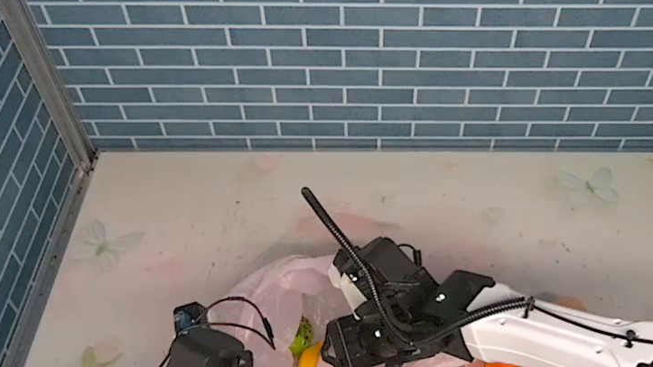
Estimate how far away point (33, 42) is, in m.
1.054
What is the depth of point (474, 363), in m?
0.638
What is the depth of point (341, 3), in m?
1.033
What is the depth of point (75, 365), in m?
0.960
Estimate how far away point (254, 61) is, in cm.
111.9
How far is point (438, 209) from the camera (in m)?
1.155
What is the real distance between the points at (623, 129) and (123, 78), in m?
0.906
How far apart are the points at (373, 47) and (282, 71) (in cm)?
16.4
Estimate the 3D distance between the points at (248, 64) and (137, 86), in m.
0.206
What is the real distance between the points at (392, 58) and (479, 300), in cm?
58.5
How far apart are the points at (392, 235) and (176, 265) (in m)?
0.355
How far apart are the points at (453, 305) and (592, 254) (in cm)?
54.6
